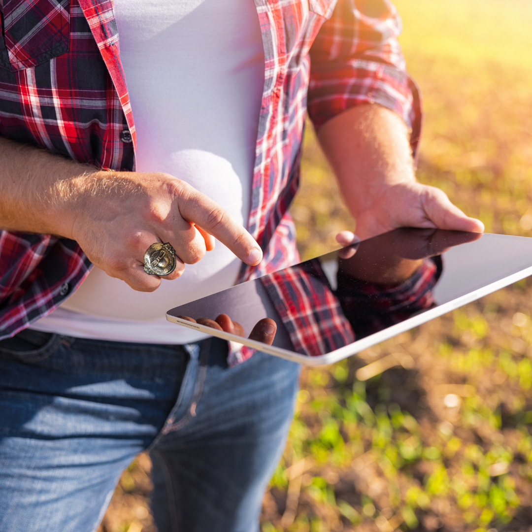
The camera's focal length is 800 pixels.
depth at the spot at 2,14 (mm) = 726
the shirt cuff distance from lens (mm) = 970
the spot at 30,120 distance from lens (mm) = 752
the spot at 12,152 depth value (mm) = 751
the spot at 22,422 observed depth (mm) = 819
